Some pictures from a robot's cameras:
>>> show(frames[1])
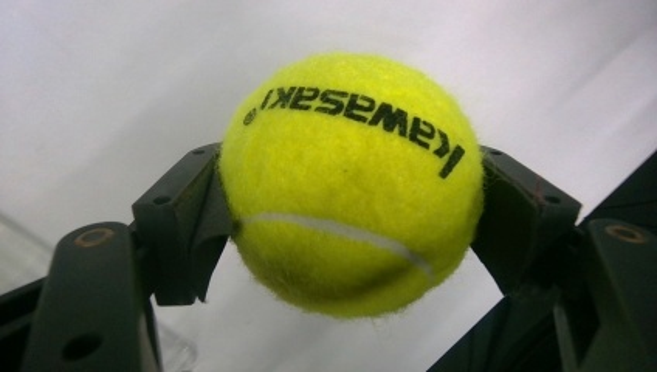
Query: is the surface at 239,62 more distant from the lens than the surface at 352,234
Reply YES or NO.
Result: YES
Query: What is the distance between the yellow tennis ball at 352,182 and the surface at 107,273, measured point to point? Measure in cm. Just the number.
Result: 4.9
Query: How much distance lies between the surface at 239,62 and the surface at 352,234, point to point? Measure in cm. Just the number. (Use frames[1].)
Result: 13.9
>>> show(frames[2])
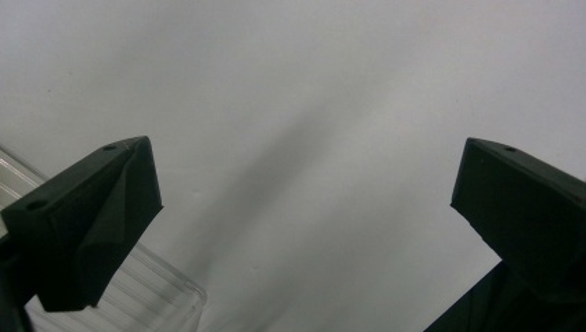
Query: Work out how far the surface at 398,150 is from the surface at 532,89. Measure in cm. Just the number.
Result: 8.7
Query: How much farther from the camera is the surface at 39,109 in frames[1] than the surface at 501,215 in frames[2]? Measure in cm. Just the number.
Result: 8.6
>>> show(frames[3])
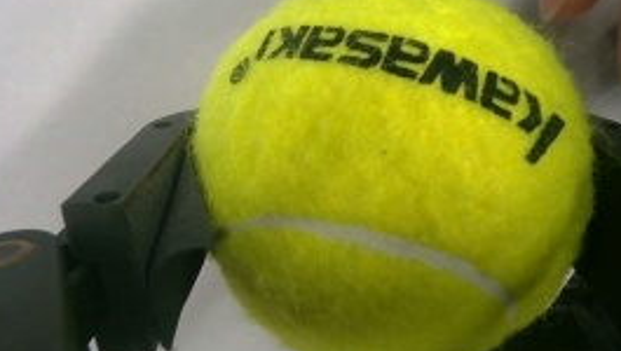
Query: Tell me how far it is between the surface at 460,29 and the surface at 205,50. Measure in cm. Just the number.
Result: 9.4
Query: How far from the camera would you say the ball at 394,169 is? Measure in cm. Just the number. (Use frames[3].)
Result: 6.6
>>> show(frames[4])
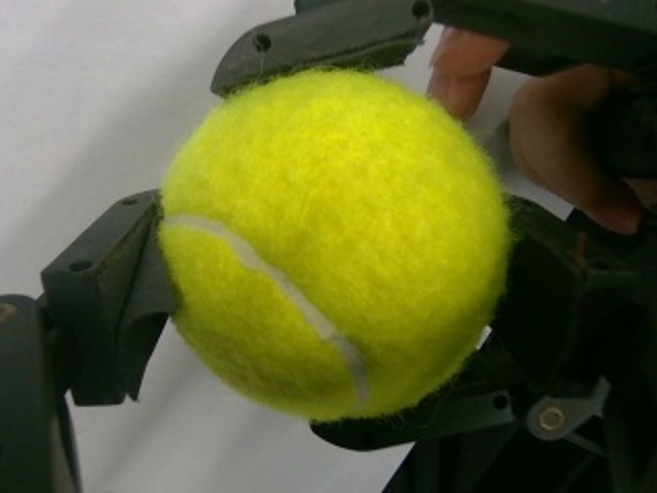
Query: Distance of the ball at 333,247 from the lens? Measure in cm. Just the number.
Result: 6.2
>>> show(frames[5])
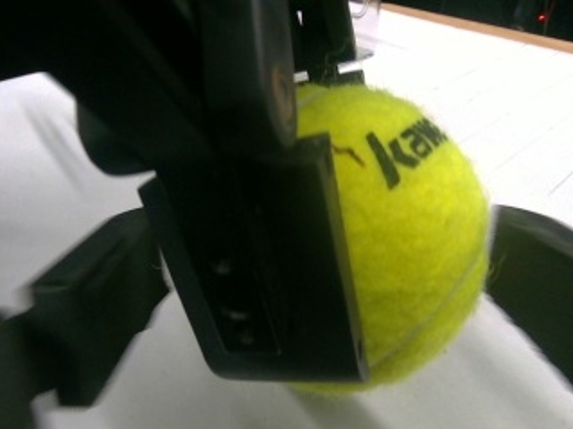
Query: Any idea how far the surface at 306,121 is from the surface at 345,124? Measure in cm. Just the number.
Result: 0.7
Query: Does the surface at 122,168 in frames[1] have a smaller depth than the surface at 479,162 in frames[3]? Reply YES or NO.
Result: NO
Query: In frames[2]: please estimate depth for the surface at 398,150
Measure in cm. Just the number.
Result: 17.2
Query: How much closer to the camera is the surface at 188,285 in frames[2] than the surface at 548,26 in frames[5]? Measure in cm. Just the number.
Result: 136.5
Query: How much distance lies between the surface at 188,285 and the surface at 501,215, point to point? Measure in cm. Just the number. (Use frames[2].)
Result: 16.1
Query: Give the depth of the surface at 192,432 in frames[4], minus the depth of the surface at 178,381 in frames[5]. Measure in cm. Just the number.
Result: 2.3
